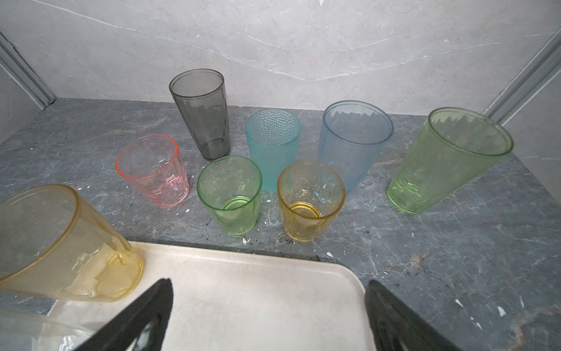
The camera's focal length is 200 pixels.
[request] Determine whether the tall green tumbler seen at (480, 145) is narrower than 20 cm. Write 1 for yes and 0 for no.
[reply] 1
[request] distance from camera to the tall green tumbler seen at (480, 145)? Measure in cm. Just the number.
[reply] 24.4
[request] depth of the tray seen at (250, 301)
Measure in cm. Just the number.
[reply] 24.8
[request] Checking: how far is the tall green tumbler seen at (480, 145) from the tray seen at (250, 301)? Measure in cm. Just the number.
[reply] 34.0
